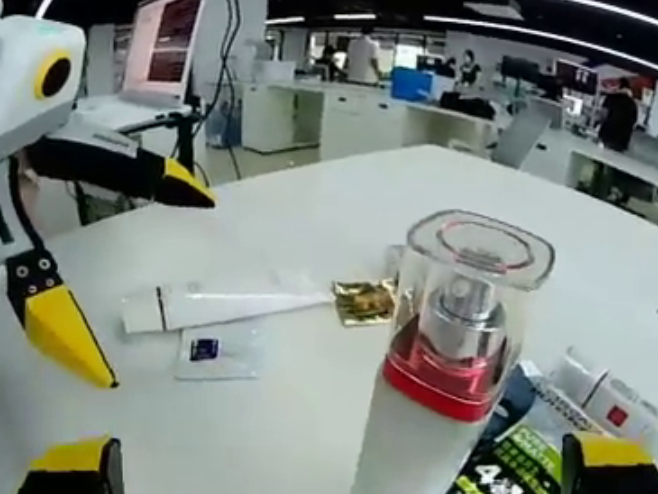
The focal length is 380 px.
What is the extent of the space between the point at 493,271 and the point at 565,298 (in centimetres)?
38.1

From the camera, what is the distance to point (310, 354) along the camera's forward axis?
0.289 metres

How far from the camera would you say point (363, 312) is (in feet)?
1.114

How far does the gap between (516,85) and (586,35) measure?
1.589 meters

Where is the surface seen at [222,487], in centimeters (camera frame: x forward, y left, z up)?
(17.9, 6.2, -13.5)

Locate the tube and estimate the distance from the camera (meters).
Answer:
[222,305], 0.305 meters

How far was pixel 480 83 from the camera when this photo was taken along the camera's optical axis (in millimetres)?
4637

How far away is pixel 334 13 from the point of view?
4693 mm

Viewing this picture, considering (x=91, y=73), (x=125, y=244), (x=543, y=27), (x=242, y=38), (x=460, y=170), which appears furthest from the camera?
(x=543, y=27)

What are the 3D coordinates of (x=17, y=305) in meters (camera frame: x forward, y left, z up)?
(0.108, 0.119, -0.020)

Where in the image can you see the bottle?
(438, 381)

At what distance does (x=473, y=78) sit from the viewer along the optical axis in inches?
183.49

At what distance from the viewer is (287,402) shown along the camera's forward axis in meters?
0.242

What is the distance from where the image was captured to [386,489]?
0.126m

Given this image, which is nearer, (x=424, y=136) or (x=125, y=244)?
(x=125, y=244)

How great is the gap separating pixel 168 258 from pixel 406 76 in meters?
2.598

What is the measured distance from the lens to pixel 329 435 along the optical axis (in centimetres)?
22.0

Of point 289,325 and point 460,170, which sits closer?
point 289,325

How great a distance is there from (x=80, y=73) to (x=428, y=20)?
572.5cm
